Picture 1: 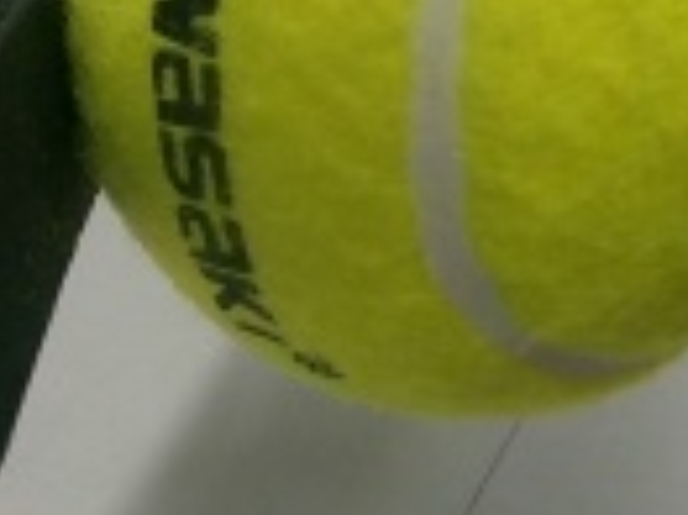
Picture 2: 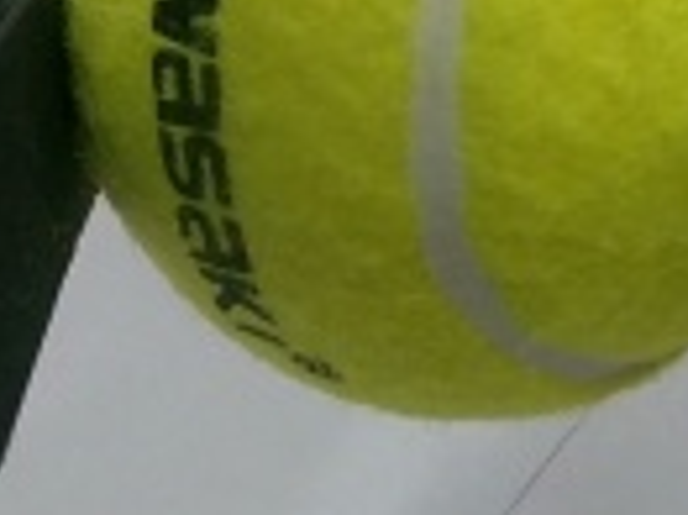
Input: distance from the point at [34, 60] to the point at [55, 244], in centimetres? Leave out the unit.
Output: 1.5
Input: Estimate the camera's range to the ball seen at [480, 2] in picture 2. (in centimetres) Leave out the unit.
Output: 6.3
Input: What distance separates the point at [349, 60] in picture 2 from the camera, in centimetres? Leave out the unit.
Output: 6.5
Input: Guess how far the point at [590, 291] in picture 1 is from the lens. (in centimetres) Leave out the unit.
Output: 7.1
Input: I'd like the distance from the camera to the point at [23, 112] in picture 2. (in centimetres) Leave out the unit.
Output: 8.5
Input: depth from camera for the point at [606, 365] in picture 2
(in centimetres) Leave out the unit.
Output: 7.8
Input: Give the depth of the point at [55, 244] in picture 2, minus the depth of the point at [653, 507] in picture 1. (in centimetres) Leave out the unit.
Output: -7.0
